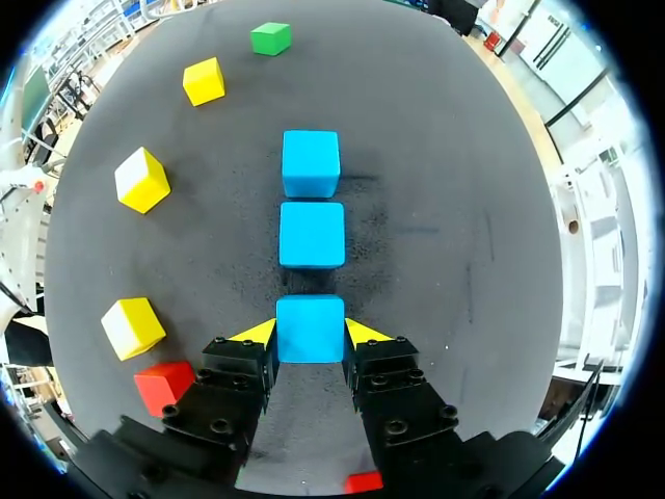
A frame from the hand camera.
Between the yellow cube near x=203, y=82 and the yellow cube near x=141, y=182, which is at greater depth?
The yellow cube near x=203, y=82.
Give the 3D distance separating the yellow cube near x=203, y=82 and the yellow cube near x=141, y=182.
9.7 centimetres.
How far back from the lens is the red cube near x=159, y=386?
7.7 centimetres.
